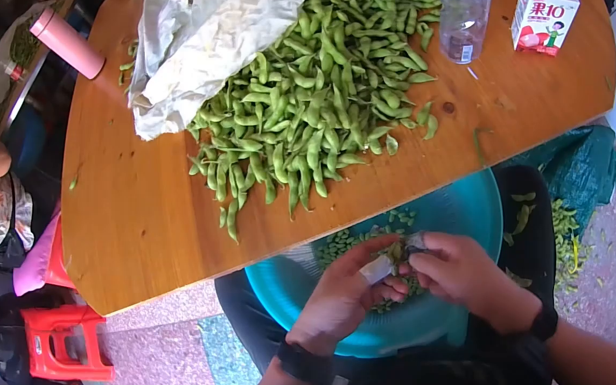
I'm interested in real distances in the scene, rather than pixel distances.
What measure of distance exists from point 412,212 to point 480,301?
34.6cm

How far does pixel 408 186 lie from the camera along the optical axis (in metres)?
0.345

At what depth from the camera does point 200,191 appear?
426 mm

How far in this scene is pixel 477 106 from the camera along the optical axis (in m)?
0.346

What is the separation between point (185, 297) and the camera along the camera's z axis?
126.6 centimetres

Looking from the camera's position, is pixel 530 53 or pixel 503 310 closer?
pixel 503 310

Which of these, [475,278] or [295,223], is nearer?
[475,278]

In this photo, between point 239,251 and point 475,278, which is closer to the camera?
point 475,278

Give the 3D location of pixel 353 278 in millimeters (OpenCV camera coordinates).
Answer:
(48, 95, 356)

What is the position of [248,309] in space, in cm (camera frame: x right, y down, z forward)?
(-10.6, 19.5, 53.0)

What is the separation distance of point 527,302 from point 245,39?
441mm

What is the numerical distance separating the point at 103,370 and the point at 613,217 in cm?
235.0

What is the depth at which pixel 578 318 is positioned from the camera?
82.9cm

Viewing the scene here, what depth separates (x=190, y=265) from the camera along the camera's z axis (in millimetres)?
401

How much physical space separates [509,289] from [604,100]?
0.963ft

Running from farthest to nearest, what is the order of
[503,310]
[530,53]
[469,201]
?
[469,201], [530,53], [503,310]

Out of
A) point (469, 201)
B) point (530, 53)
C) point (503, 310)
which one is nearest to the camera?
point (503, 310)

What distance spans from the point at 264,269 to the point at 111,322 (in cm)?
130.0

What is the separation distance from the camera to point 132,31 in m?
0.665

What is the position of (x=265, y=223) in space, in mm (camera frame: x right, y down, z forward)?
(-50, 36, 385)

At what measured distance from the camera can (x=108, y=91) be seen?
0.604 metres

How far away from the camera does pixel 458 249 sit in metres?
0.314

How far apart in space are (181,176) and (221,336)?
930mm
